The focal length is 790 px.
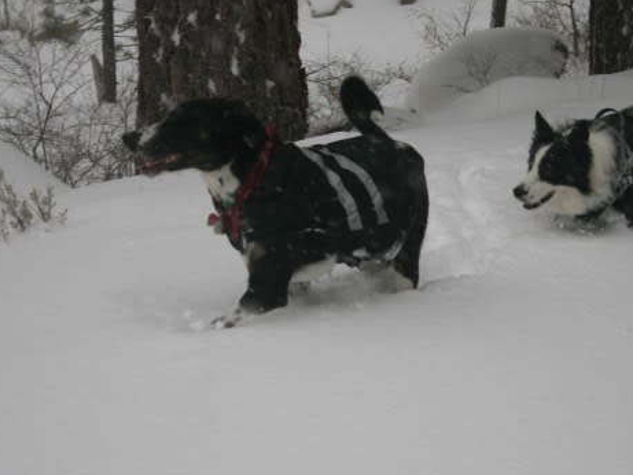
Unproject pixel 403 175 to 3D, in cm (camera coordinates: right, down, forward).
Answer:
(37, -26, 332)

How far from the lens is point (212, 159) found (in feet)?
9.72

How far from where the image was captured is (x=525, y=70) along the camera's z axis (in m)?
9.50

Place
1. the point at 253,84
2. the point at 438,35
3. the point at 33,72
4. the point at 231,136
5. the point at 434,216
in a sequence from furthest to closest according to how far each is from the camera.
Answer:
the point at 438,35 → the point at 33,72 → the point at 253,84 → the point at 434,216 → the point at 231,136

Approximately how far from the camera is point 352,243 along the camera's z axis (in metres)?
3.14

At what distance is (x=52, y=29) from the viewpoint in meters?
16.6

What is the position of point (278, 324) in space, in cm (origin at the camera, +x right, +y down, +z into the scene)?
(-14, 32, 292)

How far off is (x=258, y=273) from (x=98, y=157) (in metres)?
4.89

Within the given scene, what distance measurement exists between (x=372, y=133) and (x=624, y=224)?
143 centimetres

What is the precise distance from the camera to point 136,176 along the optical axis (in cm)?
581

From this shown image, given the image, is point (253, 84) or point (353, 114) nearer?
point (353, 114)

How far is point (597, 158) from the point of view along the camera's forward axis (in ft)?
12.7

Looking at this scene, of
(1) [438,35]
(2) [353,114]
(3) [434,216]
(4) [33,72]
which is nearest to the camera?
(2) [353,114]

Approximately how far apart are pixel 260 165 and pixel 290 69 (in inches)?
116

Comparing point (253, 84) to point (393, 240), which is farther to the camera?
point (253, 84)

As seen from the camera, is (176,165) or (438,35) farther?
(438,35)

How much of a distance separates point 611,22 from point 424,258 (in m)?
4.59

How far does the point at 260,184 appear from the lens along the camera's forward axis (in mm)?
2944

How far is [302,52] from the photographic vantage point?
19.1m

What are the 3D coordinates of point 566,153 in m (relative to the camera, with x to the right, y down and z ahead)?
(1.25, -0.42, 3.87)

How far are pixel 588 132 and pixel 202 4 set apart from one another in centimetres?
292

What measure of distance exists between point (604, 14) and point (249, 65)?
371 centimetres

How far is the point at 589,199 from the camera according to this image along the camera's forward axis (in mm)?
3861
